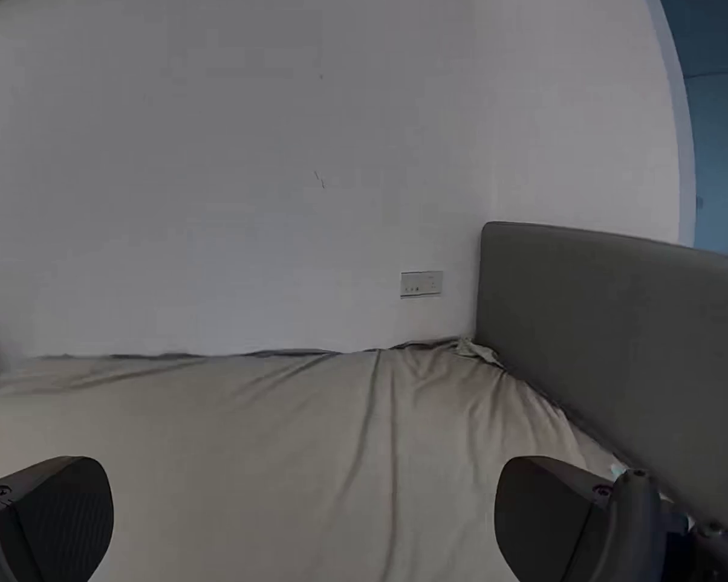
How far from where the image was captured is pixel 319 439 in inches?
30.58

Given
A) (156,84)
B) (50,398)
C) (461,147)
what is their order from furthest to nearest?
(461,147), (156,84), (50,398)

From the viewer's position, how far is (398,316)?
135.2 cm

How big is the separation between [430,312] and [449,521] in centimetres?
91.6

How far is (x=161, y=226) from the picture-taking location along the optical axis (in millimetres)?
1054

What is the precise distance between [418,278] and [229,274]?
0.714m

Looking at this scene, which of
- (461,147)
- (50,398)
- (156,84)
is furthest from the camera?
(461,147)

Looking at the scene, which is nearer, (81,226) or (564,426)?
(564,426)

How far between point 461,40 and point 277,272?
1.225 meters

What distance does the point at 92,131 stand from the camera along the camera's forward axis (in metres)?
0.896

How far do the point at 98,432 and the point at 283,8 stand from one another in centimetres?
153.2

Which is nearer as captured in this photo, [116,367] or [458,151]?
[116,367]

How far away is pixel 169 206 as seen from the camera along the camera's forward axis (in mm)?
1045

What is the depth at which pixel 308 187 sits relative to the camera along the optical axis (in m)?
1.160

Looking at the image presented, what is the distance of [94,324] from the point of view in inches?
41.34

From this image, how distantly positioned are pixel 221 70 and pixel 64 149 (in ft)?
2.206

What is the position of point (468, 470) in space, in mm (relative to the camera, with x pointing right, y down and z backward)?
(241, 385, -671)

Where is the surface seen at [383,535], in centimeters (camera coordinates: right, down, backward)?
(5.2, 42.3, -50.3)

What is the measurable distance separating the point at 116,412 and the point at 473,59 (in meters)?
1.814

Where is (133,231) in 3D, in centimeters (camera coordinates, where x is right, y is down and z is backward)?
(-81.2, -22.4, -102.7)

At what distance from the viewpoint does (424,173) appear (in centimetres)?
125.2

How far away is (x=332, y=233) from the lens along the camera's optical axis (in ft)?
3.995
